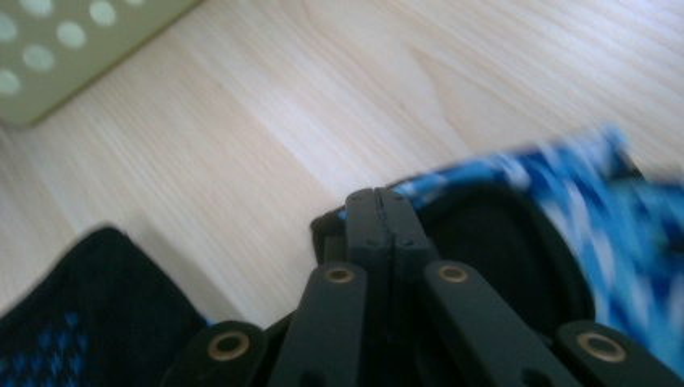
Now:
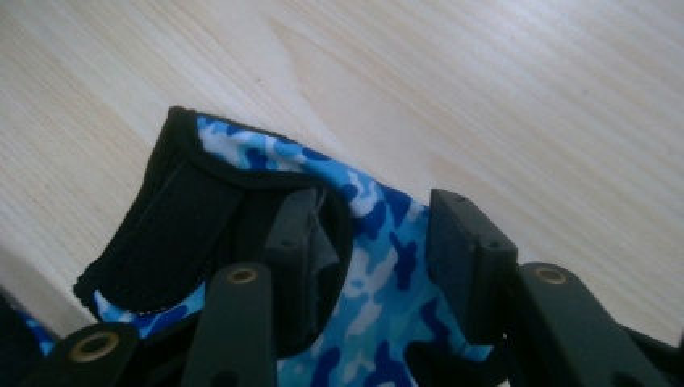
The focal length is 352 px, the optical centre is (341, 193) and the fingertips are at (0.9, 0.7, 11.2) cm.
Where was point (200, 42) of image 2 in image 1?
[349, 71]
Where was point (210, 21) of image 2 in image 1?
[356, 52]
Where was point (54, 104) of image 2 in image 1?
[219, 125]
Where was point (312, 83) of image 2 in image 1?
[456, 109]
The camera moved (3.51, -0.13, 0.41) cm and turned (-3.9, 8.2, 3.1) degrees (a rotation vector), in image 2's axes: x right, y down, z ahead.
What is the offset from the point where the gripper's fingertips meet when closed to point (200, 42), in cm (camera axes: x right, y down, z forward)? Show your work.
Match in image 1: (349, 71)
Lens distortion: small
Without the rotation = (349, 71) rotated by (3.9, -8.2, -3.1) degrees = (290, 43)
Disparity in x = 290 - 200 = 90 px
Pixels from centre = 290 - 341 = -51 px
Depth = (focal length * move right - pixels from centre * move ahead) / disparity = (352 * 3.51 - (-51) * 0.41) / 90 = (1235.52 - (-20.91)) / 90 = 1256.43 / 90 = 14.0 cm
Right of the camera = (x - centre x) * depth / focal length = (200 - 341) * 14.0 / 352 = -5.6 cm
Down from the camera = (y - centre y) * depth / focal length = (42 - 193) * 14.0 / 352 = -6.0 cm
From the fingertips = (right, down, depth) - fingertips = (-5.6, -6.0, 14.0) - (0.9, 0.7, 11.2) = (-6.5, -6.7, 2.8) cm
Between the fingers? no
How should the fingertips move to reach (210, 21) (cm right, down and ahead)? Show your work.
Match in image 1: (356, 52)
Lens distortion: small
Without the rotation = (356, 52) rotated by (3.9, -8.2, -3.1) degrees = (297, 23)
Disparity in x = 297 - 210 = 87 px
Pixels from centre = 297 - 341 = -44 px
Depth = (focal length * move right - pixels from centre * move ahead) / disparity = (352 * 3.51 - (-44) * 0.41) / 87 = (1235.52 - (-18.04)) / 87 = 1253.56 / 87 = 14.4 cm
Right of the camera = (x - centre x) * depth / focal length = (210 - 341) * 14.4 / 352 = -5.4 cm
Down from the camera = (y - centre y) * depth / focal length = (21 - 193) * 14.4 / 352 = -7.0 cm
From the fingertips = (right, down, depth) - fingertips = (-5.4, -7.0, 14.4) - (0.9, 0.7, 11.2) = (-6.3, -7.7, 3.2) cm
Between the fingers? no
